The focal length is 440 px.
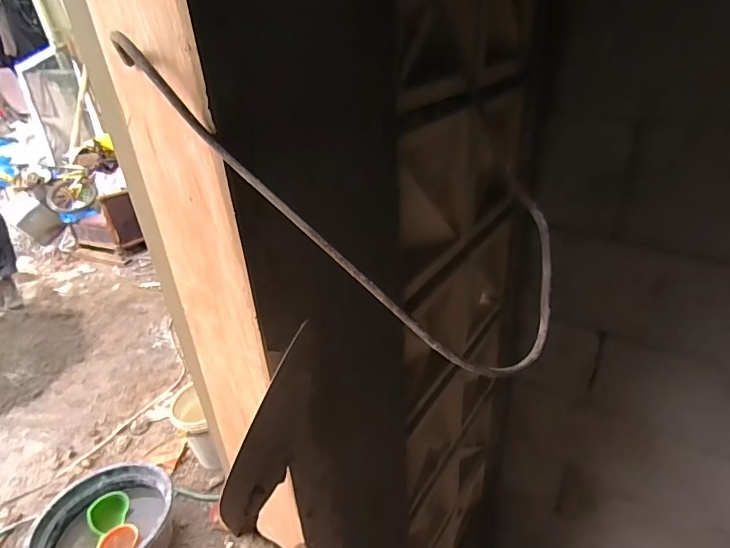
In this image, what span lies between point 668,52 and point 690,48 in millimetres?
27

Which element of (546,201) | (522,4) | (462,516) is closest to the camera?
(522,4)

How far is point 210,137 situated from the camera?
0.248m

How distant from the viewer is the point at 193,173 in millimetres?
281

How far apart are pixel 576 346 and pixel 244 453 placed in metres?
0.823

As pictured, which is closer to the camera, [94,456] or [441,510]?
[441,510]

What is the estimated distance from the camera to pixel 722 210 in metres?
0.659

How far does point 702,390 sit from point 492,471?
0.580 metres

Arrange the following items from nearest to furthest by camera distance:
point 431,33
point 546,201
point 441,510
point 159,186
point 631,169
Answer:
point 159,186
point 431,33
point 631,169
point 546,201
point 441,510

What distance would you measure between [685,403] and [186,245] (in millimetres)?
928

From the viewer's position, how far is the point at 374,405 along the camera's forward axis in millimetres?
518

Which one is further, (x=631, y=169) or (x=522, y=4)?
(x=631, y=169)

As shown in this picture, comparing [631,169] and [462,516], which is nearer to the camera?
[631,169]

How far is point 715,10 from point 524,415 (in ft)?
2.788

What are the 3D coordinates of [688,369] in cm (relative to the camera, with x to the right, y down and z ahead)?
(59.5, 17.6, 78.9)

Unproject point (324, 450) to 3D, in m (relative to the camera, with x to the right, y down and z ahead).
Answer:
(-0.040, 0.174, 0.440)

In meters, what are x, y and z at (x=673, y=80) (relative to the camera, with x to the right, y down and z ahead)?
(0.467, -0.292, 0.651)

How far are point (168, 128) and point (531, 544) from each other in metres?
1.458

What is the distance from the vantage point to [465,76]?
1.718 ft

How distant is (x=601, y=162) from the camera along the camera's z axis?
0.750 meters

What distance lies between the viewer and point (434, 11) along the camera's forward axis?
0.444 m

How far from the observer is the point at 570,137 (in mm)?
756

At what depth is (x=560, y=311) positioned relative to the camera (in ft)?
2.945
